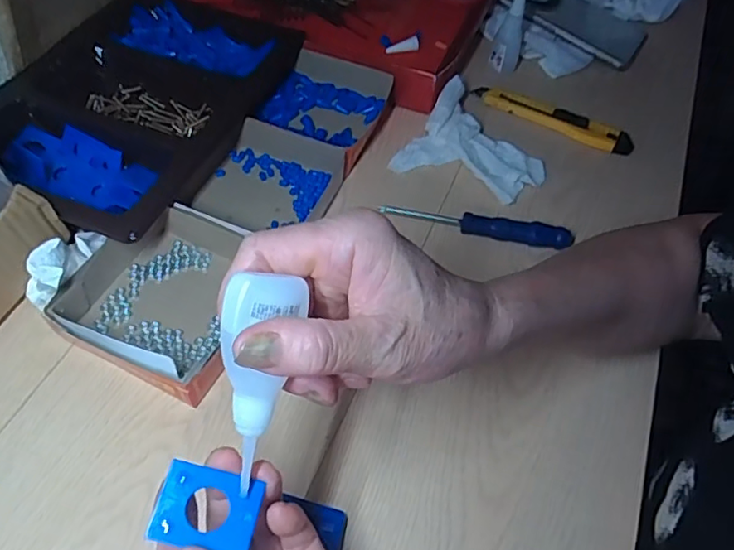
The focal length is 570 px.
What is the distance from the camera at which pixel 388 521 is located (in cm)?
34.3

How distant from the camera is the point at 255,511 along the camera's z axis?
237mm

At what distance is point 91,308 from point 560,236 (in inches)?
14.64

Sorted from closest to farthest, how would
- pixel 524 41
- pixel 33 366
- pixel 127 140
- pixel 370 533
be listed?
pixel 370 533 → pixel 33 366 → pixel 127 140 → pixel 524 41

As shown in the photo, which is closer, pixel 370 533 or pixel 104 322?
pixel 370 533

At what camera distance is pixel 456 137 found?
0.523m

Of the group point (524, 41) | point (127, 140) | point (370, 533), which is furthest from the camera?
point (524, 41)

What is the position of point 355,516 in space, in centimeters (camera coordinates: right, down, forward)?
(-0.7, 14.7, 34.2)

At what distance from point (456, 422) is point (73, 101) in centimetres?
45.6

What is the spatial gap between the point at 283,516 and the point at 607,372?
10.61 inches

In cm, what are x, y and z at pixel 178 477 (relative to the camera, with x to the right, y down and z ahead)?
(-8.0, 8.7, 23.8)

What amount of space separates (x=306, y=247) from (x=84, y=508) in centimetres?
23.3

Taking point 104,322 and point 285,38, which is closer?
point 104,322

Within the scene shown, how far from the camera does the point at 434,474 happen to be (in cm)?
36.3

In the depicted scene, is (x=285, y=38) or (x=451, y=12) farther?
(x=451, y=12)

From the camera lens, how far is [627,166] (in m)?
0.578

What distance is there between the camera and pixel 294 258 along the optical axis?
235 mm

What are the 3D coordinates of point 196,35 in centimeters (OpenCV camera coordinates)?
(-17.5, -24.7, 57.9)

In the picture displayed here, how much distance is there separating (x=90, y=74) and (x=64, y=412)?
33.3 centimetres

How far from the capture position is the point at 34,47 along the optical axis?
1.676ft

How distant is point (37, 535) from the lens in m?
0.323

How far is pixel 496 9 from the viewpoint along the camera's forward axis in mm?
670

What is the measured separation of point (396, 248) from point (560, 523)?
8.94 inches
